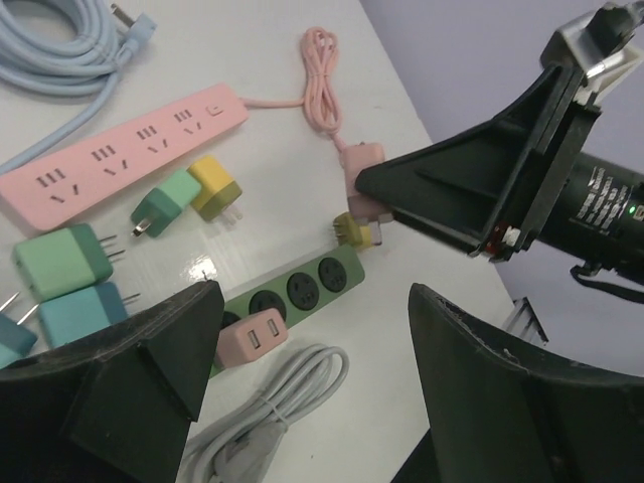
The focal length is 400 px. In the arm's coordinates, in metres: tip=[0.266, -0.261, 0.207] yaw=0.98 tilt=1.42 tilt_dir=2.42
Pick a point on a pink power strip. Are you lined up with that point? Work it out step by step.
Pink power strip: at (47, 191)
Where the gripper would land, going straight down: (145, 363)
Gap right in the image ≈ -0.094 m
Gap up in the image ≈ 0.095 m
Image right, in the arm's axes = (cos(yaw), sin(yaw)) = (cos(0.98), sin(0.98)) = (0.557, 0.830)
Image up, in the arm's axes = (-sin(yaw), cos(yaw)) = (-0.830, 0.557)
Move = gap right × image right + gap up × image up = -0.094 × (0.557, 0.830) + 0.095 × (-0.830, 0.557) = (-0.131, -0.025) m
Target = tip + move = (0.266, -0.261) + (-0.131, -0.025) = (0.135, -0.286) m
Distance to move = √((-0.131)² + (-0.025)²) = 0.133 m
Lined up (within 0.02 m)? 0.133 ≥ 0.02, so no
